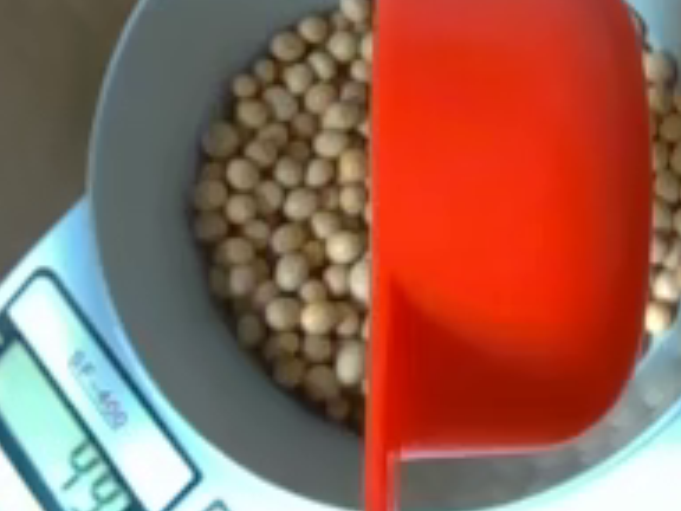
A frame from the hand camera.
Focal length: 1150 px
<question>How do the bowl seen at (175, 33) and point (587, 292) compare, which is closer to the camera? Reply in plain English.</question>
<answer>In the depth comparison of the bowl seen at (175, 33) and point (587, 292), the closer one is point (587, 292).</answer>
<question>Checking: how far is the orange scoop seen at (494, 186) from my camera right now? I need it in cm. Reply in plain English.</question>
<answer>The orange scoop seen at (494, 186) has a depth from the camera of 11.4 centimeters.</answer>
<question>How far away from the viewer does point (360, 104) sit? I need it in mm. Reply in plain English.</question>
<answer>Along the camera's viewing axis, point (360, 104) is 230 millimeters out.</answer>
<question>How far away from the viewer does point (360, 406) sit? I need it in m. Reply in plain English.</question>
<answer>Measured from the camera, point (360, 406) is 0.221 meters away.</answer>
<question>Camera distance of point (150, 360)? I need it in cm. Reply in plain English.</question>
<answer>The estimated depth of point (150, 360) from the camera is 20.5 centimeters.</answer>
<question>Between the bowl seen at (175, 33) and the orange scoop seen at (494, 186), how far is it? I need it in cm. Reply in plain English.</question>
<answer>Going straight from the orange scoop seen at (494, 186) to the bowl seen at (175, 33) covers 11.8 centimeters.</answer>
